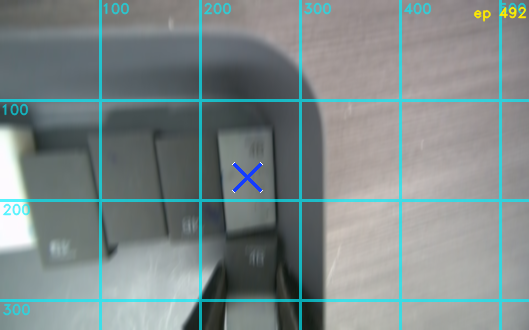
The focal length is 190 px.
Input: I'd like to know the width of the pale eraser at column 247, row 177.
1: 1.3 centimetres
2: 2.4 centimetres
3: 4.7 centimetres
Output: 2
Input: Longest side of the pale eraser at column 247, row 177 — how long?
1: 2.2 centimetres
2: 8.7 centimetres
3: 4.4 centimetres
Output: 3
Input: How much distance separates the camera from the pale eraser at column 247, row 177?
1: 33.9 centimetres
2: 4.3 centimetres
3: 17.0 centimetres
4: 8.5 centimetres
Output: 4
